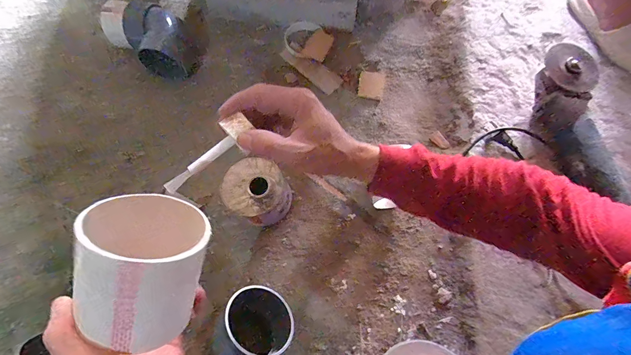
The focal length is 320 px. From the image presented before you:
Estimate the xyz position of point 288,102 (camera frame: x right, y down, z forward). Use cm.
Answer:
(-2.6, -7.3, 30.3)

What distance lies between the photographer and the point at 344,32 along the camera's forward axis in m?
0.692

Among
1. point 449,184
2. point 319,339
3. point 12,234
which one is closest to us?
point 449,184

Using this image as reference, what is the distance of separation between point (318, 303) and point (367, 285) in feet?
0.292

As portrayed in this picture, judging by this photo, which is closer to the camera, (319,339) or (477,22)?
(319,339)

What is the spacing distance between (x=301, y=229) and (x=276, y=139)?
11.94 inches

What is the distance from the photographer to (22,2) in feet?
2.597

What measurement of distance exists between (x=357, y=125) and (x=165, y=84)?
0.407m

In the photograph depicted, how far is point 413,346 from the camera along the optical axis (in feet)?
1.611

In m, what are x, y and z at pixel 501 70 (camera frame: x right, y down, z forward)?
(0.385, -0.222, 0.653)

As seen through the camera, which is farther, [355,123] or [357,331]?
[355,123]

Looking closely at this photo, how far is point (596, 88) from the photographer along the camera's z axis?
1.936 ft

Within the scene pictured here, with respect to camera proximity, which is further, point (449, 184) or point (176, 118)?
point (176, 118)

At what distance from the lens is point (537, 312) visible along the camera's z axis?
1.594ft

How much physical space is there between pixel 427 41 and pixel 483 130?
269 mm

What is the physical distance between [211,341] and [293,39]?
1.986 feet

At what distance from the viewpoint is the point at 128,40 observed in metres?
0.652

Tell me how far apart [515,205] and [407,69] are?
47.7 centimetres

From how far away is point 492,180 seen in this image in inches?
12.44

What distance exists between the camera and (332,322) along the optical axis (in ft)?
1.703

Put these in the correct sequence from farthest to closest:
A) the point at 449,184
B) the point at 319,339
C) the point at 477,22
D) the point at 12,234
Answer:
1. the point at 477,22
2. the point at 12,234
3. the point at 319,339
4. the point at 449,184

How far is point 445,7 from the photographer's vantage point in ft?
2.451

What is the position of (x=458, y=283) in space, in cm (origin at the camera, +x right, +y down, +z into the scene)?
(23.5, 17.4, 51.8)
